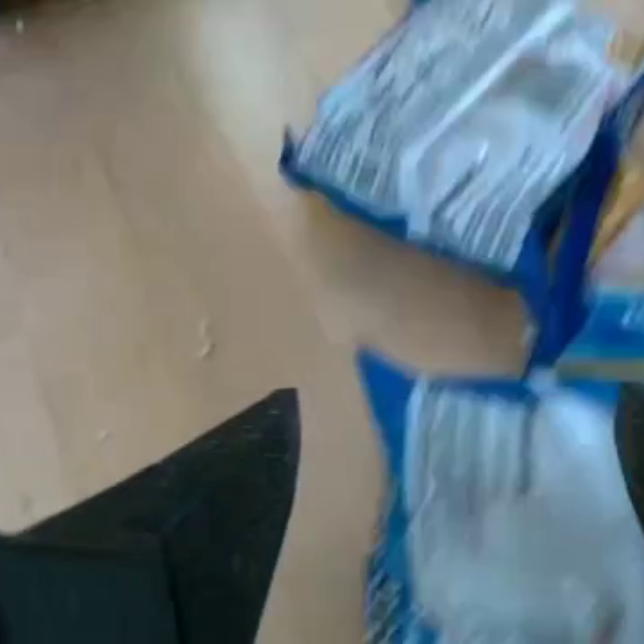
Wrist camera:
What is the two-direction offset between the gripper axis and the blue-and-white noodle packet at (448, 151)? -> 0.003 m to the right and 0.043 m up
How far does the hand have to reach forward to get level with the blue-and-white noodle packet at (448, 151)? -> ~0.090 m
